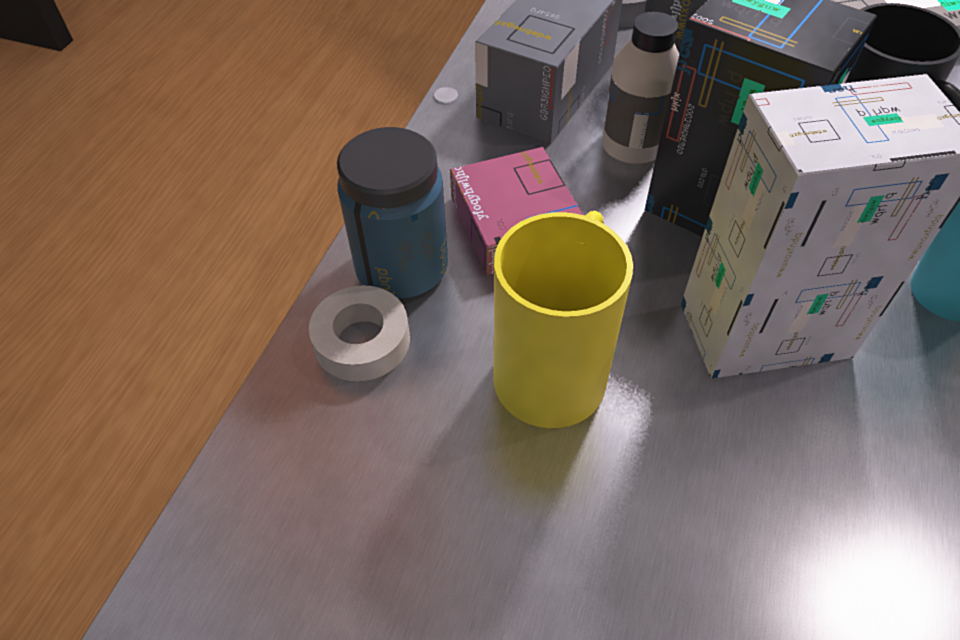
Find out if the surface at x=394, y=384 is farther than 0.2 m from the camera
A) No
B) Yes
B
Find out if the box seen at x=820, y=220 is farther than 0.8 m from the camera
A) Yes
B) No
B
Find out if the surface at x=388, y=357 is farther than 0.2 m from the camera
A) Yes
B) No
A
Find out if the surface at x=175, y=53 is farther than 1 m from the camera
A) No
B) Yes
B
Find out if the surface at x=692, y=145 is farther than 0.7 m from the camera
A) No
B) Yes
A
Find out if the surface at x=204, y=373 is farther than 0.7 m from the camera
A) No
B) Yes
B
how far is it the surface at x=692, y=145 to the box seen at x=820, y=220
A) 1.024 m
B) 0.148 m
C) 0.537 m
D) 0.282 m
B
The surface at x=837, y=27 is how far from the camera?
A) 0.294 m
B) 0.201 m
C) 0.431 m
C
